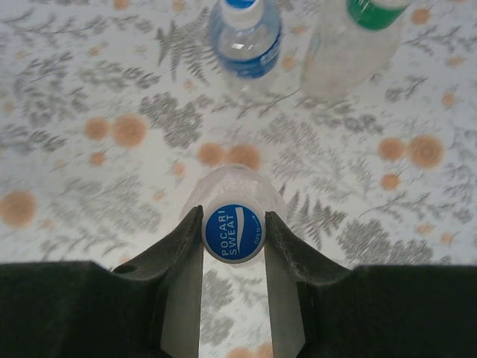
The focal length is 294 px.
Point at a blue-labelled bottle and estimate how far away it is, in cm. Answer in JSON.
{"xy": [244, 37], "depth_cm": 22.6}
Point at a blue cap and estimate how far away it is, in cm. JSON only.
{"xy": [232, 233], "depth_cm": 12.5}
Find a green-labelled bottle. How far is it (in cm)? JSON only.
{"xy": [356, 48], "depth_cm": 22.9}
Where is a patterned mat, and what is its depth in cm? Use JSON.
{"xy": [89, 81], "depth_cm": 36.7}
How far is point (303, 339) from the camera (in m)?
0.061
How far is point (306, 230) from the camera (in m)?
0.349
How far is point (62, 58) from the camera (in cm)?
37.0
